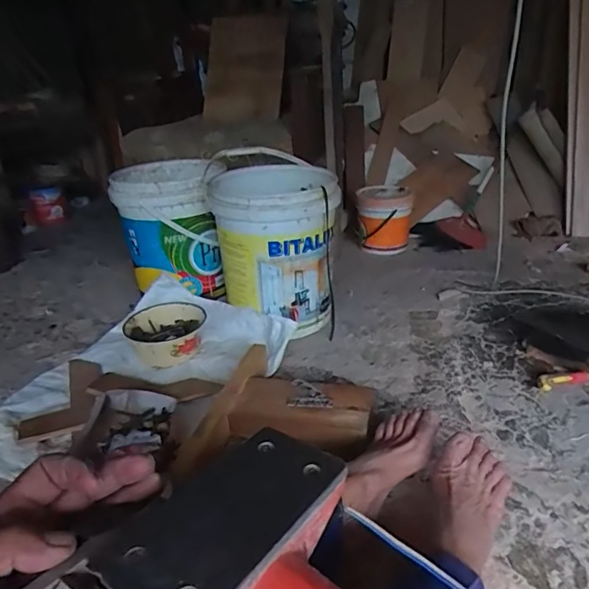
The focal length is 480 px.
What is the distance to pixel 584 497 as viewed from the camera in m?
0.722

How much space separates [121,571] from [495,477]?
535mm

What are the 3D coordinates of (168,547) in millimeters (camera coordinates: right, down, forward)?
(-71, 142, 273)

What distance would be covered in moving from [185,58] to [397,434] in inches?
70.38

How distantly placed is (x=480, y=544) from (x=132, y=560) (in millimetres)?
462

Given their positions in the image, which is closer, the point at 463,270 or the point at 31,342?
the point at 31,342

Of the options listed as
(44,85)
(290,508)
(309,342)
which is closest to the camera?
(290,508)

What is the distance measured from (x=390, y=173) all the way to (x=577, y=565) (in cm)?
165.9

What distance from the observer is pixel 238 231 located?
3.424ft

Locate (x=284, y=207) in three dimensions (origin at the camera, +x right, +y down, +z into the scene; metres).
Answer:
(-0.021, -0.183, 1.014)

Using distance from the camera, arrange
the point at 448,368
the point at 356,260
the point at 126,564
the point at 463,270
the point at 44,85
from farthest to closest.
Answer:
1. the point at 44,85
2. the point at 356,260
3. the point at 463,270
4. the point at 448,368
5. the point at 126,564

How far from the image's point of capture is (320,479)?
12.81 inches

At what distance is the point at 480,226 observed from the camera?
173.1 centimetres

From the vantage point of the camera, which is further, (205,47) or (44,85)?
(44,85)

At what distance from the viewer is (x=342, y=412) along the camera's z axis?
0.839 m

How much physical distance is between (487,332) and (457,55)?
1.527 metres

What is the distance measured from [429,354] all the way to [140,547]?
0.910 meters

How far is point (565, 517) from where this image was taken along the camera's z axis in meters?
0.692

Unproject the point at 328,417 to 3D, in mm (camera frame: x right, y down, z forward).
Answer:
(59, 212, 834)

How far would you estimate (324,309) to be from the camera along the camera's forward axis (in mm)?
1210

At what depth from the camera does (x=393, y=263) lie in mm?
1580

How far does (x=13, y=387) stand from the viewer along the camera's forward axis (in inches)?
41.32
